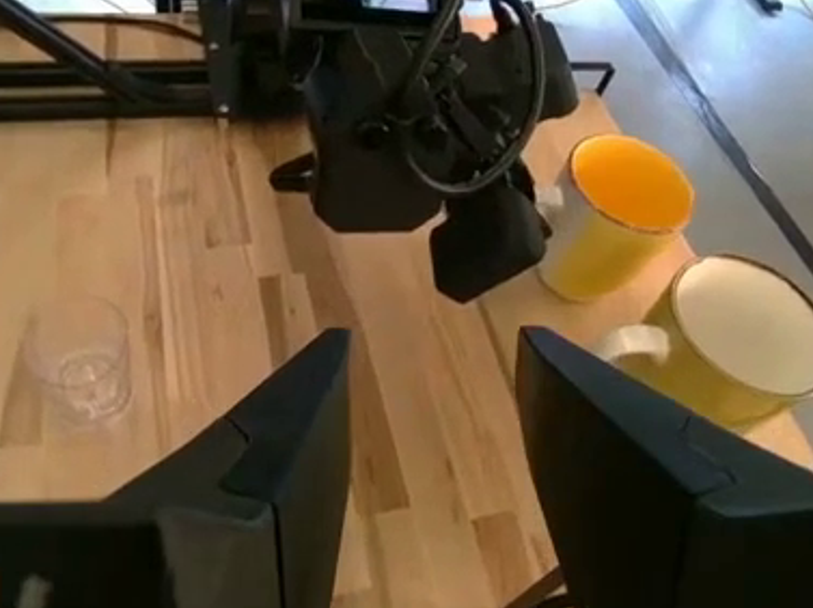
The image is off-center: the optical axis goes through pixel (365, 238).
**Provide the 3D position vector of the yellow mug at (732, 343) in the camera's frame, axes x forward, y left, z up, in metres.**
[0.372, -0.190, -0.057]

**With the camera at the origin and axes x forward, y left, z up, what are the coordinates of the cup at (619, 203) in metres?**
[0.459, -0.160, 0.021]

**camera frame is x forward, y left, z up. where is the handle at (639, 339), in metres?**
[0.377, -0.142, -0.056]

